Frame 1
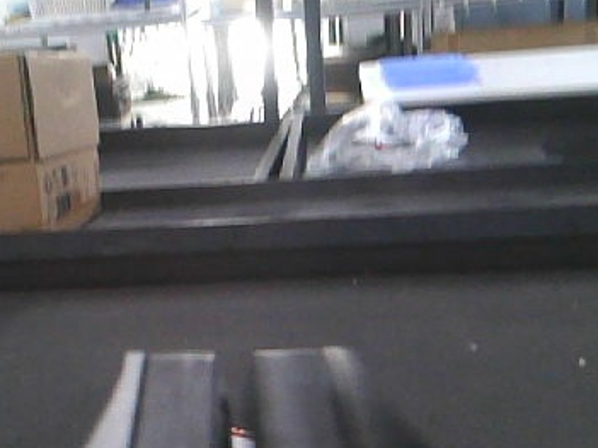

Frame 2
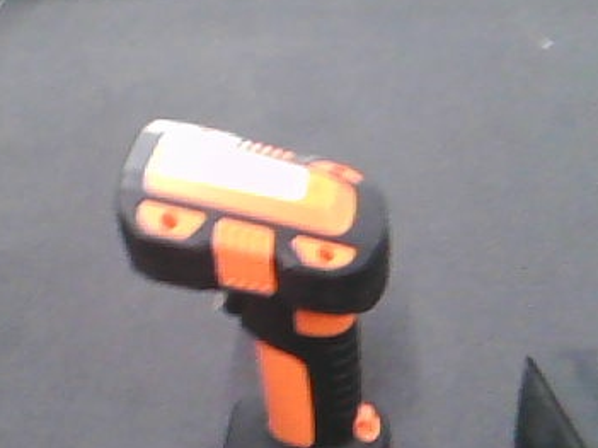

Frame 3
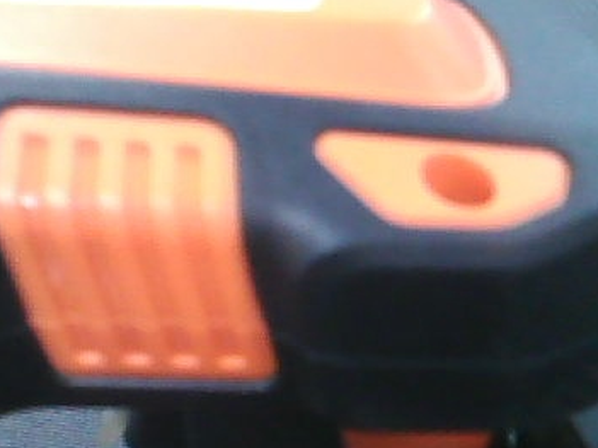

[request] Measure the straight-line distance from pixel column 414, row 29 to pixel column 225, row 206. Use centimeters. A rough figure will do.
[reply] 2 centimetres
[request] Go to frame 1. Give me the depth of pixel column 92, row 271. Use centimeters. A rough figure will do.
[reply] 102 centimetres
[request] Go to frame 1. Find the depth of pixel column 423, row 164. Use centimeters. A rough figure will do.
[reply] 158 centimetres
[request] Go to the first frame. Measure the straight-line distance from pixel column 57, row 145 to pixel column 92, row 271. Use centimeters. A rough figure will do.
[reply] 18 centimetres
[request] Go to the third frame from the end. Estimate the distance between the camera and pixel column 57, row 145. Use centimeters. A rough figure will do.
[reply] 107 centimetres
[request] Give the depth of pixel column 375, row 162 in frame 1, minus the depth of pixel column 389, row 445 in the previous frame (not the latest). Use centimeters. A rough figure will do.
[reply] 119 centimetres
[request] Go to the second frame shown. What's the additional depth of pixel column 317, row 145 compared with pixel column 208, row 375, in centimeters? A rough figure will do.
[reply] 15 centimetres
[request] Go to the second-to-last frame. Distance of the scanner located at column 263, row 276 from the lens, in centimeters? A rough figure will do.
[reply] 31 centimetres
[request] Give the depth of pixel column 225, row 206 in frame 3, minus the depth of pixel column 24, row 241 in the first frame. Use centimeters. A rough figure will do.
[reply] -95 centimetres
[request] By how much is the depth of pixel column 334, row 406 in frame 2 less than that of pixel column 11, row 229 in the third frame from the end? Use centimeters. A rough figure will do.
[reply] 65 centimetres
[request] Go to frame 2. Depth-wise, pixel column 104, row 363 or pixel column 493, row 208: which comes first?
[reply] pixel column 104, row 363
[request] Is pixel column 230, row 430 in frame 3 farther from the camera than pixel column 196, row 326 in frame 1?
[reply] no
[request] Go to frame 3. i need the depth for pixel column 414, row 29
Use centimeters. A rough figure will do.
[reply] 6 centimetres
